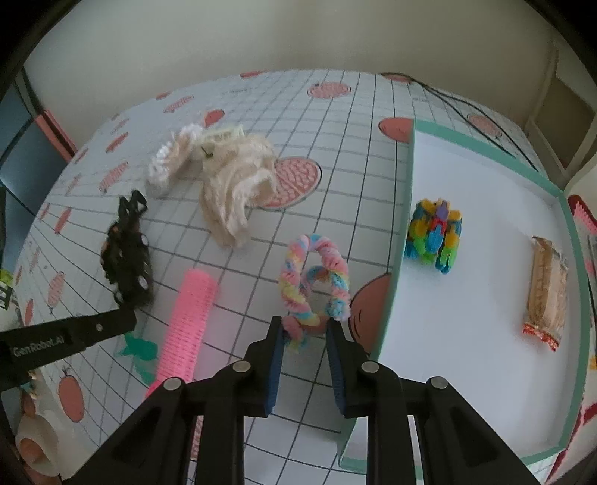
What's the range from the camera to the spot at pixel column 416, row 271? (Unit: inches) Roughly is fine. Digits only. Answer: 6
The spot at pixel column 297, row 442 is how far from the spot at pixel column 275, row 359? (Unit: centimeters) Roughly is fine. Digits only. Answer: 8
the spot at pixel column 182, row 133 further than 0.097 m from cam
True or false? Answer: True
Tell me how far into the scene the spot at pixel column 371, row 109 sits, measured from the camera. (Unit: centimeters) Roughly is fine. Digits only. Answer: 24
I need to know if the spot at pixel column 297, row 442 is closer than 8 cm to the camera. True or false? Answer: False
